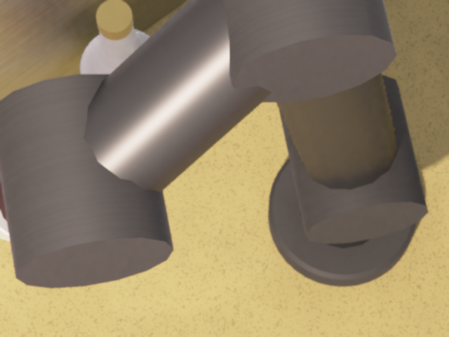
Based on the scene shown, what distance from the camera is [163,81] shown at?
3.703 feet

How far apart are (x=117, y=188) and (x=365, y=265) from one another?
0.532m

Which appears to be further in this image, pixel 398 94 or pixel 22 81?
pixel 22 81

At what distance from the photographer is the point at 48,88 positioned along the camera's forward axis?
1.161 m

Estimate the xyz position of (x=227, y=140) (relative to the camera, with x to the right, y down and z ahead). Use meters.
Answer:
(0.003, -0.028, 1.707)

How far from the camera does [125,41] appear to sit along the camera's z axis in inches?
56.88

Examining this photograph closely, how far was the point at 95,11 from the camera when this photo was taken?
1.618 meters

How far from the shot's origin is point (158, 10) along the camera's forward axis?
172.5 centimetres

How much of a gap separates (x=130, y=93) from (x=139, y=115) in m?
0.016

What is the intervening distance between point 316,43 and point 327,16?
0.71 inches

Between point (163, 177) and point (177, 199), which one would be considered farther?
point (177, 199)

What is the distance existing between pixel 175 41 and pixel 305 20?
101 millimetres

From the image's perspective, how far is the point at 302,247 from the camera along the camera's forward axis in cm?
163.6

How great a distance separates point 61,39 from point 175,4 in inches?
6.67

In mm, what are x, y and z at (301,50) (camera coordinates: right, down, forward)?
(49, -75, 1083)

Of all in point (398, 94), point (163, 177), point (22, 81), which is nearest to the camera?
point (163, 177)

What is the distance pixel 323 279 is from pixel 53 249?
0.550m

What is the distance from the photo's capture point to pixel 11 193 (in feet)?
3.825

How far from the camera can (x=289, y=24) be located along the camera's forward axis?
1074 mm

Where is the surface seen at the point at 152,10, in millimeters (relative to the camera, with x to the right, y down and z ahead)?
(-72, -158, 1714)

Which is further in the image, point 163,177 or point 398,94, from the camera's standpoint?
point 398,94

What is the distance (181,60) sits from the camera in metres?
1.124

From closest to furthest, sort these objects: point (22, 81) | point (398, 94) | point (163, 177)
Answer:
point (163, 177)
point (398, 94)
point (22, 81)
